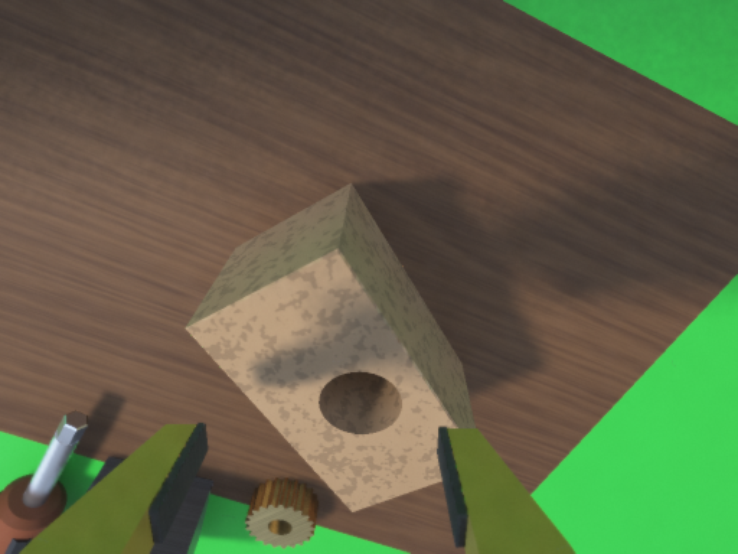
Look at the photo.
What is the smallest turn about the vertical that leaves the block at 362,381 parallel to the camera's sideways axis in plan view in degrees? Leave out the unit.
60
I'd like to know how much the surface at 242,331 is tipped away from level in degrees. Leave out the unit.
0
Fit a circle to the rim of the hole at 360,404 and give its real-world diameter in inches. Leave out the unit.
0.9
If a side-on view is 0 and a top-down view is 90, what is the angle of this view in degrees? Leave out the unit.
61
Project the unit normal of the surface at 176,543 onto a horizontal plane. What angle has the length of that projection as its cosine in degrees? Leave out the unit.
0
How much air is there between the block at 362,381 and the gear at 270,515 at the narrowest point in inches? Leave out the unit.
2.1
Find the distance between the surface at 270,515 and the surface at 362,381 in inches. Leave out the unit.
3.8
